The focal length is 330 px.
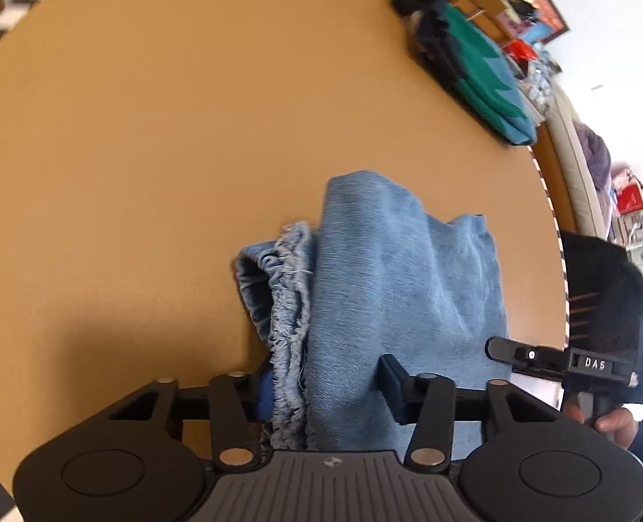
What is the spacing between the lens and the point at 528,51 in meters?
0.862

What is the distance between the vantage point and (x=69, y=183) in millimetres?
116

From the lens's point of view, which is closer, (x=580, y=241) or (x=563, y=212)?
(x=580, y=241)

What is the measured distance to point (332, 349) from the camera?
0.123 metres

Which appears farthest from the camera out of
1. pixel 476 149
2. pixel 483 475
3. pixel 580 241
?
pixel 580 241

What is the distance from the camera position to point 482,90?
36.8 centimetres

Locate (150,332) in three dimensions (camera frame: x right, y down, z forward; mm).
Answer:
(-73, 29, 124)

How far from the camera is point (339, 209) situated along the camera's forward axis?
14.6 centimetres

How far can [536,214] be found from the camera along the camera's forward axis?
0.421 metres

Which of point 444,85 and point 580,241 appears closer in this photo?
point 444,85

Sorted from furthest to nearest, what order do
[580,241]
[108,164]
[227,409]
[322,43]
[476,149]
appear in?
1. [580,241]
2. [476,149]
3. [322,43]
4. [108,164]
5. [227,409]

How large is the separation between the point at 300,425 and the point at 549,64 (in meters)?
1.798

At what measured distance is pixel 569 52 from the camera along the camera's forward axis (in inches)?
40.63

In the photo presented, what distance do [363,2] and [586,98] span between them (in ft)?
6.342

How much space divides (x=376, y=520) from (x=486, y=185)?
1.187ft

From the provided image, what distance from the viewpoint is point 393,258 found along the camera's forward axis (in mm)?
153

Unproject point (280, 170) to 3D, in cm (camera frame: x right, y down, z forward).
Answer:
(-2.3, -5.2, 18.2)

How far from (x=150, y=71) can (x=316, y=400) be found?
0.641ft

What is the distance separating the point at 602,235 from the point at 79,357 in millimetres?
1667

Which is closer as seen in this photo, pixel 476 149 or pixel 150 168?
pixel 150 168

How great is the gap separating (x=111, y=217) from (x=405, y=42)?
385 millimetres

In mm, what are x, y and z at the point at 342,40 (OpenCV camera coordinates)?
(17, -208, 256)

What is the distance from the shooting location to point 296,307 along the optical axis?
0.133 metres
